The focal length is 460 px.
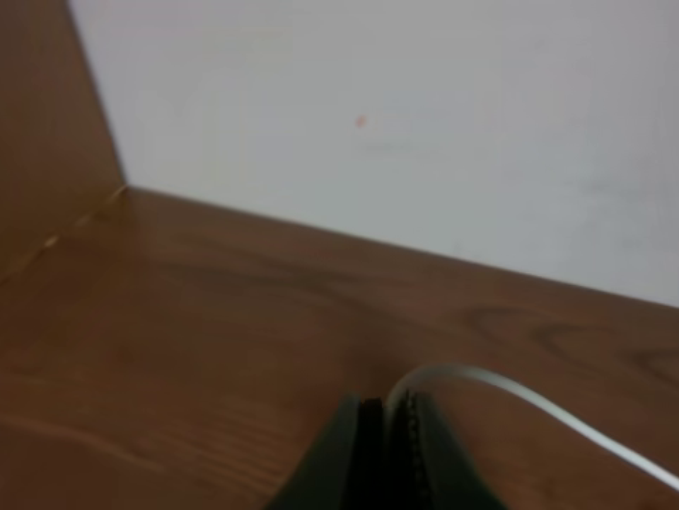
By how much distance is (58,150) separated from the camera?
1.943 ft

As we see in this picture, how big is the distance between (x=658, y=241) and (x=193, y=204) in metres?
0.61

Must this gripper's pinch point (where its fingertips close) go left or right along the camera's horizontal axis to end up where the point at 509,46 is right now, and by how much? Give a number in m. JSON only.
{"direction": "right", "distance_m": 0.155}

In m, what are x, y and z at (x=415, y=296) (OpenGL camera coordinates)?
(0.092, -0.050, -0.549)

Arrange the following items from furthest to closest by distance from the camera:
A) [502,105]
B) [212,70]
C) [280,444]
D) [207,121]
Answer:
[207,121] → [212,70] → [502,105] → [280,444]

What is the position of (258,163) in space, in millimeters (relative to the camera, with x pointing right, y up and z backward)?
(-104, 118, -610)

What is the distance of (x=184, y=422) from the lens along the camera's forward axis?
1.399ft

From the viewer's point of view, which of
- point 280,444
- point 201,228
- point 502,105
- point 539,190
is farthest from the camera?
point 201,228

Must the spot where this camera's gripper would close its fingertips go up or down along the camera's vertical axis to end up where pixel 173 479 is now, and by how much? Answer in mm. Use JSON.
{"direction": "down", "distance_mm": 150}

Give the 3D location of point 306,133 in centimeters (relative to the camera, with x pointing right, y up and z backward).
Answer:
(-3.9, 14.5, -56.0)

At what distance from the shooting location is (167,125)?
62.0cm

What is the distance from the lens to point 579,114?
0.44m

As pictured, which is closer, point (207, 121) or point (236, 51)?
point (236, 51)

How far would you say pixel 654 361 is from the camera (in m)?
0.48

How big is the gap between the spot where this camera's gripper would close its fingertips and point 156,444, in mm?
381

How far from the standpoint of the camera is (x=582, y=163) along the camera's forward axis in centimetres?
47.0

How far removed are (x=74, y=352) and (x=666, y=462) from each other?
1.904 ft

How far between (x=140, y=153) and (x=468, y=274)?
0.48 metres

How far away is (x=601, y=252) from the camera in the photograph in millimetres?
527

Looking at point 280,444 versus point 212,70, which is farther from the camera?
point 212,70

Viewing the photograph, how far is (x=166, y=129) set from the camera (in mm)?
625

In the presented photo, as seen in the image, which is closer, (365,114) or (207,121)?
(365,114)

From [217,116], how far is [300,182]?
0.13 m

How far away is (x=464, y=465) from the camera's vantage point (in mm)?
64

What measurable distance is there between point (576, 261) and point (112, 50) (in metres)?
0.62

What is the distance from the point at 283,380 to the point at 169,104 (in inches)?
14.83

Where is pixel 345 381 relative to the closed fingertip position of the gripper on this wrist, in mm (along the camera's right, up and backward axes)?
(-2, -92, -365)
